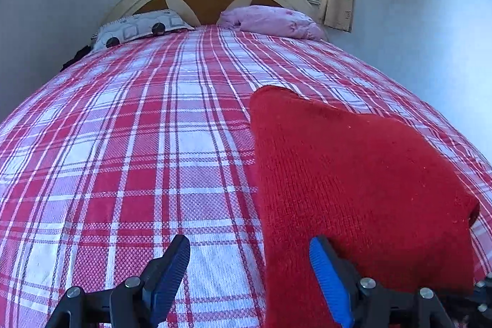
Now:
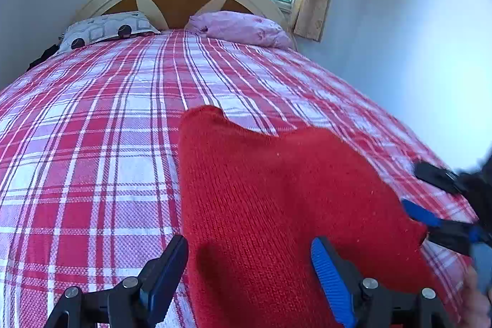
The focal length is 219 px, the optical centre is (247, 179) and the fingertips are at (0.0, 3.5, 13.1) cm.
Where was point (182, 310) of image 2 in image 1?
[246, 255]
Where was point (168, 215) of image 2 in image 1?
[230, 177]
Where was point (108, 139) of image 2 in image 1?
[165, 118]
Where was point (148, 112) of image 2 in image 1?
[200, 96]
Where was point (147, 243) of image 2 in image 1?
[212, 199]
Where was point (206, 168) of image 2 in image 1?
[280, 134]
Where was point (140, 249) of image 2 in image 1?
[206, 205]
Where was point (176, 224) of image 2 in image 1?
[238, 183]
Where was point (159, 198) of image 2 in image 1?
[221, 164]
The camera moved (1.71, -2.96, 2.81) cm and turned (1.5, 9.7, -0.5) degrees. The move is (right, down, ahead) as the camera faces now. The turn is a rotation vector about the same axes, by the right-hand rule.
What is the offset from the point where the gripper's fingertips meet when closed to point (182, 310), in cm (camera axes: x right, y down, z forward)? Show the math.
Same point in image 1: (246, 255)
Lens distortion: too large to triangulate
Depth by eye ≈ 12.9 cm
Right of the camera ≈ -4.6 cm
Down from the camera ≈ 9.1 cm
Offset = (right, down, depth) - fingertips = (-4.6, 9.1, 12.9) - (0.0, 3.5, 13.1) = (-4.6, 5.6, -0.2) cm
If I closed now, would that point be between the fingertips? no
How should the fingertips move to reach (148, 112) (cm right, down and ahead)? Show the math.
Same point in image 1: (200, 96)
Lens distortion: significant, but it mostly cancels in the depth
Corrected for the turn = (200, 96) rotated by (-1.5, -9.7, 0.5) degrees = (161, 98)
Parallax in y = 98 - 112 = -14 px
Pixels from centre = 98 - 179 = -81 px
Depth = (focal length × move down - pixels from centre × move ahead) / parallax = (219 × (-2.96) - (-81) × 2.81) / (-14) = (-648.24 - (-227.61)) / (-14) = -420.63 / (-14) = 30.0 cm
Right of the camera ≈ -15.2 cm
Down from the camera ≈ -10.3 cm
Offset = (right, down, depth) - fingertips = (-15.2, -10.3, 30.0) - (0.0, 3.5, 13.1) = (-15.2, -13.8, 16.9) cm
If I closed now, would that point be between the fingertips? no
